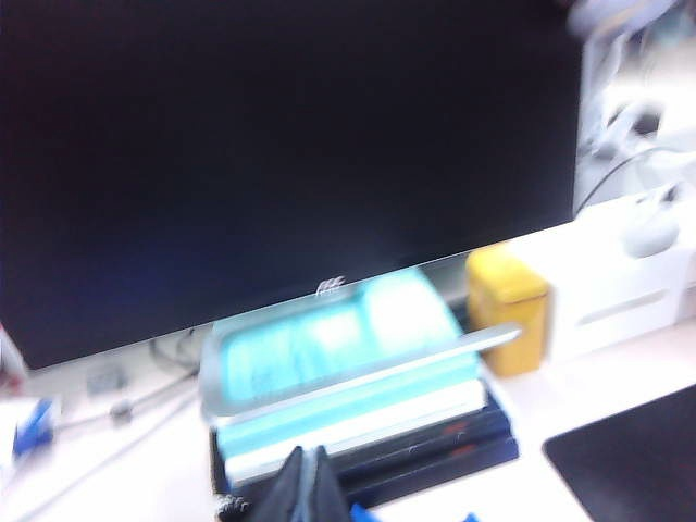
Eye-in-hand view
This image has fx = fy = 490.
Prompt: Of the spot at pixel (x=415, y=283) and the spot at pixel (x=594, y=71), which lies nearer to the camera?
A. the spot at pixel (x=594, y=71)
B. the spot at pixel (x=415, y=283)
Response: A

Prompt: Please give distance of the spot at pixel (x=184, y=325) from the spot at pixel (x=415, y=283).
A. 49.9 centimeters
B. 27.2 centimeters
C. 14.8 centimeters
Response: B

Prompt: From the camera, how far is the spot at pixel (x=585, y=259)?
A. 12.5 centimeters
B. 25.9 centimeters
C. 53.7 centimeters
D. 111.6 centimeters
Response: C

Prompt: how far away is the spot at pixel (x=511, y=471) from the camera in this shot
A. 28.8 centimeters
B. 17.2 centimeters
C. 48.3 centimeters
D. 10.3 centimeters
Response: C

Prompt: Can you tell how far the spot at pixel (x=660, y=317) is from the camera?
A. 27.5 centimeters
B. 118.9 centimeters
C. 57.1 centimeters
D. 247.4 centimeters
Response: C

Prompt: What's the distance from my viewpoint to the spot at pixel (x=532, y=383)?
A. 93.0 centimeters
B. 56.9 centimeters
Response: B

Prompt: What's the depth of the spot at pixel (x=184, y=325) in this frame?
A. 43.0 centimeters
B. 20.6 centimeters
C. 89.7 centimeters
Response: A

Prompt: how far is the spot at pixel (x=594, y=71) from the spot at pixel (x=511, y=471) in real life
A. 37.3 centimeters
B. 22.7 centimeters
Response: A

